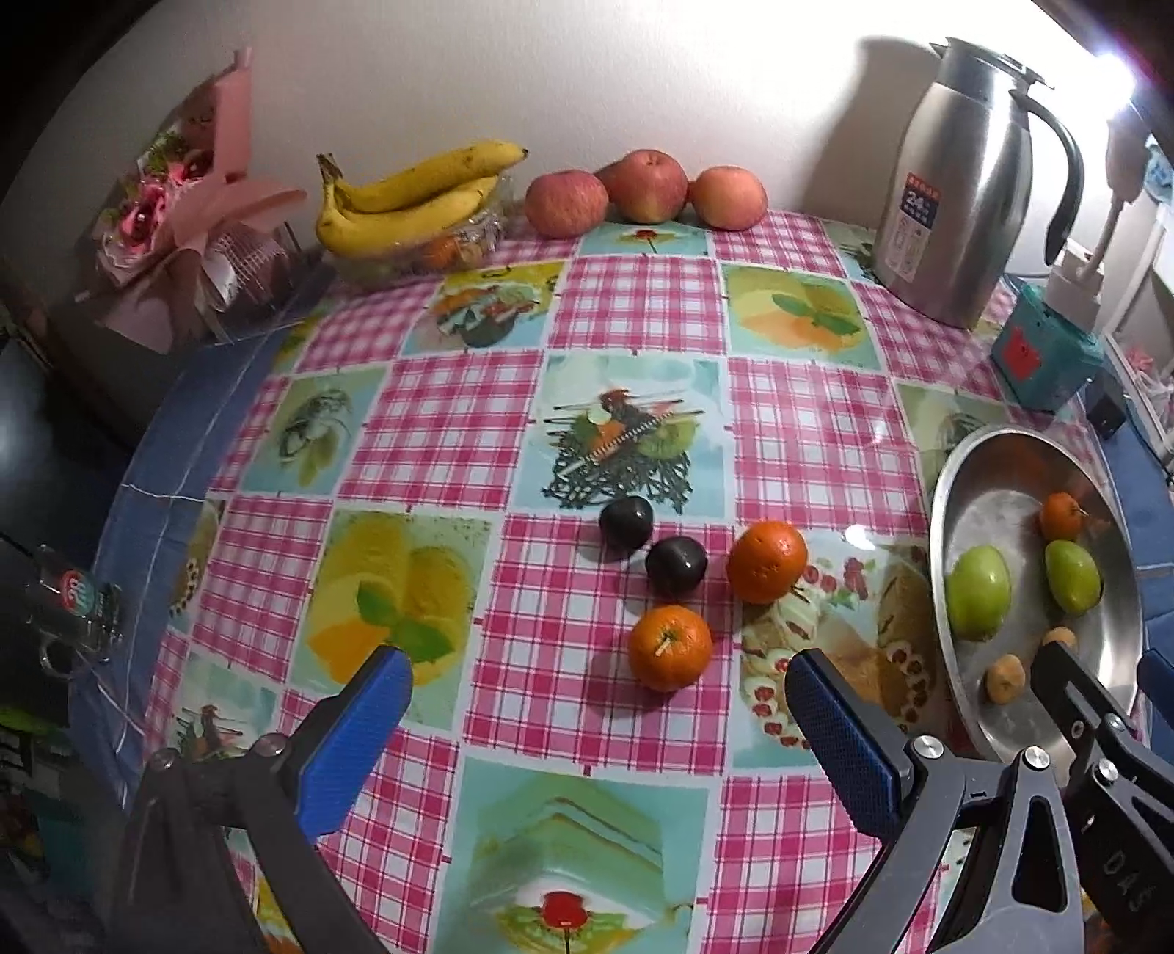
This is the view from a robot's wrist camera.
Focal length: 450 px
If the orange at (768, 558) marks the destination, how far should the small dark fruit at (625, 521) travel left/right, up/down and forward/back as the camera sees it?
right: 5.8 cm / down: 1.5 cm / back: 3.6 cm
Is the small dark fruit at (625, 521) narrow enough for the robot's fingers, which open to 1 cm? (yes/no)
no
